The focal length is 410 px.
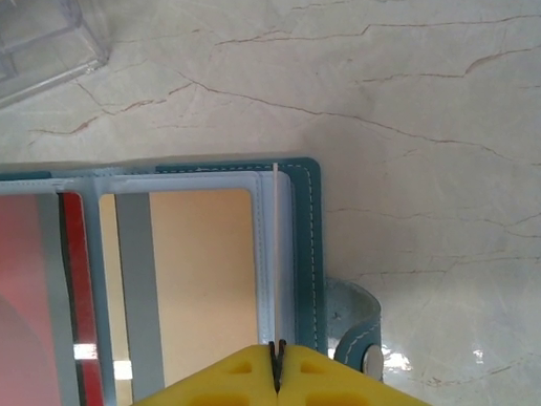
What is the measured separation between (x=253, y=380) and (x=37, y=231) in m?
0.12

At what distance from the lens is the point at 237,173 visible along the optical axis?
140mm

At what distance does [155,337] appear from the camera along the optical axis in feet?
0.48

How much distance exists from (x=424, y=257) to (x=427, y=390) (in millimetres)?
48

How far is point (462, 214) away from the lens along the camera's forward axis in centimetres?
13.4

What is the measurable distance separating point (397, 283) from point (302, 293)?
0.03 metres

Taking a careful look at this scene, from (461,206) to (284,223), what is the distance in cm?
5.8

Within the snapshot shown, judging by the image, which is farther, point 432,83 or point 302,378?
point 432,83

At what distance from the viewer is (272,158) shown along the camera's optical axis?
0.470 ft

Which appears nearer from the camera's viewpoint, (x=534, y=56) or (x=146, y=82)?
(x=534, y=56)

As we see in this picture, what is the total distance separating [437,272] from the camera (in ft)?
0.45

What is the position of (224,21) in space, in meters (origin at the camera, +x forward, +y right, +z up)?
(0.142, -0.016, 0.062)

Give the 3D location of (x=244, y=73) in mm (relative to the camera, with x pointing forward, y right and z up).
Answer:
(142, -9, 44)

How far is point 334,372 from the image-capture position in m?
0.07

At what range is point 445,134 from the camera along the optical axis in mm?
133

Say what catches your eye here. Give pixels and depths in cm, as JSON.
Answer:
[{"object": "red credit card", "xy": [3, 297], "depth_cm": 15.5}]

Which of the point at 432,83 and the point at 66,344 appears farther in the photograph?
the point at 66,344

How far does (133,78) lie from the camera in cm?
14.9
